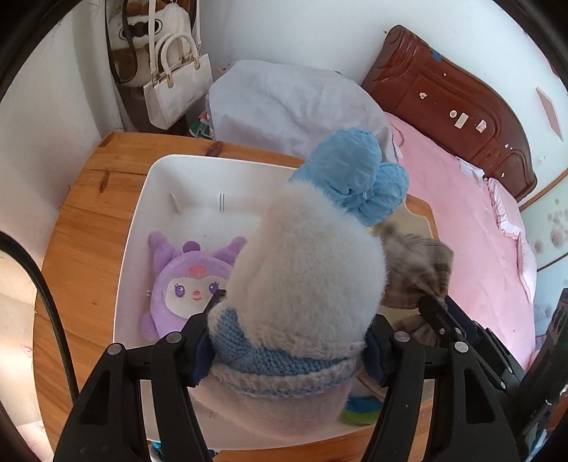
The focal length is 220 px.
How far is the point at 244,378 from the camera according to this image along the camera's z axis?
70mm

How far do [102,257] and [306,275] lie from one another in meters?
0.264

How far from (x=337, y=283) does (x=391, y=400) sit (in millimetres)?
45

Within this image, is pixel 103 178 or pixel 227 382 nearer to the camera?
pixel 227 382

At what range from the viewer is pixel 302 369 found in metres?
0.069

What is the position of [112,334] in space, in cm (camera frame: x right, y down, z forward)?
(-19.4, 11.0, 17.2)

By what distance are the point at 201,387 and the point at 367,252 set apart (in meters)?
0.096

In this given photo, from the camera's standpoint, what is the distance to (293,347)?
0.070 meters

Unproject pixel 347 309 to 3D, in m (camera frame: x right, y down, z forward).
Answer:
(0.023, 0.026, 0.074)

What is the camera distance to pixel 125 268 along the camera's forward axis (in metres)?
0.136

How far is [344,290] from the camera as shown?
7.4cm

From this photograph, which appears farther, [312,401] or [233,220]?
[233,220]

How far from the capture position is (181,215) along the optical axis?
0.225 metres

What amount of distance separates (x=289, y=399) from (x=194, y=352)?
4.1cm

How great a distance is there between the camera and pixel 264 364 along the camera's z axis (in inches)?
2.75

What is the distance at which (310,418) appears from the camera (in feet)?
0.227
